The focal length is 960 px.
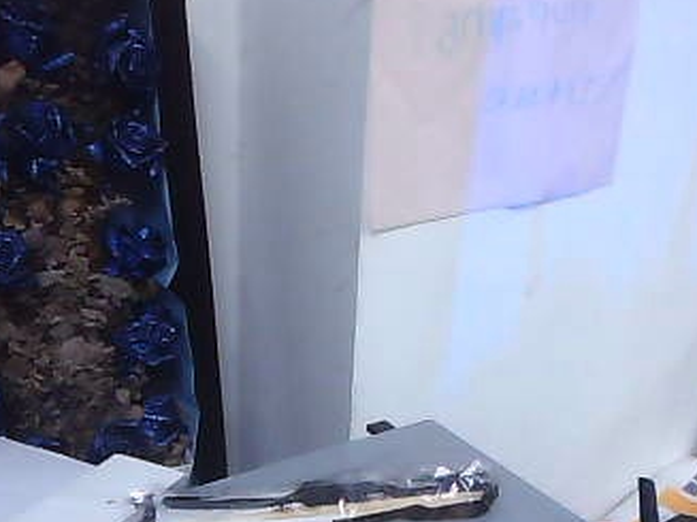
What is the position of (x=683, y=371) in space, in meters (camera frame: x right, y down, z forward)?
(0.379, 0.126, 1.085)

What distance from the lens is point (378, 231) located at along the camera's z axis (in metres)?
0.758

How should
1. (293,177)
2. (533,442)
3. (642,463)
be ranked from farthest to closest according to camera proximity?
1. (642,463)
2. (533,442)
3. (293,177)

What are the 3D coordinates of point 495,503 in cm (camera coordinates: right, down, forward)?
(9.2, 15.3, 59.7)

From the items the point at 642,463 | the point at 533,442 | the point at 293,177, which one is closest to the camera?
the point at 293,177

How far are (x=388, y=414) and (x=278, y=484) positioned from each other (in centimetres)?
24.5

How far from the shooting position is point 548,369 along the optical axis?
36.92 inches

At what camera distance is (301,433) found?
86.9cm

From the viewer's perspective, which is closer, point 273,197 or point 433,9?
point 433,9

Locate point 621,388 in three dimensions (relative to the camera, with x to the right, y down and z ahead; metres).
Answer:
(0.292, 0.137, 1.023)

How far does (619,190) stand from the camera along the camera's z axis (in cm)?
91.6

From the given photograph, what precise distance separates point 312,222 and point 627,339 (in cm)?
39.5

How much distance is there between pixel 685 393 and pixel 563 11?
51.0 cm

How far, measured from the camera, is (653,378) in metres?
1.054

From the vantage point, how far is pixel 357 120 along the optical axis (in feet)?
2.405

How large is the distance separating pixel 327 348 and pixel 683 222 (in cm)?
42.0

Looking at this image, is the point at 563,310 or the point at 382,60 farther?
the point at 563,310

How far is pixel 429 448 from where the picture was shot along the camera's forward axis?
0.657 metres

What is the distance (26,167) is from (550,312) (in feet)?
1.591

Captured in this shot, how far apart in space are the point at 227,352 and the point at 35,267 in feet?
0.897

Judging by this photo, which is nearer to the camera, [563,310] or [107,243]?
[107,243]

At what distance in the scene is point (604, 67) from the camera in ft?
2.799

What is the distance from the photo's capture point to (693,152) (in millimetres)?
967
